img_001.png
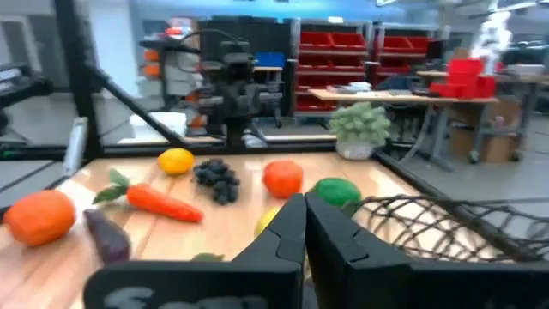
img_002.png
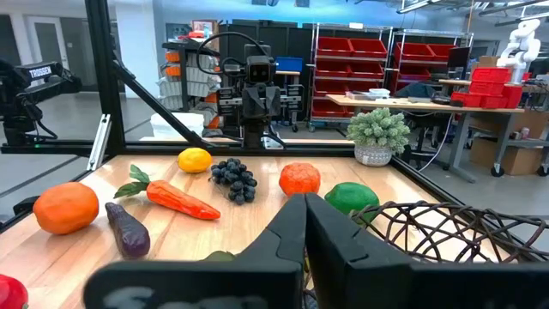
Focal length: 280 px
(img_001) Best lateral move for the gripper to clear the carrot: right.
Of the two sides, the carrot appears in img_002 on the left.
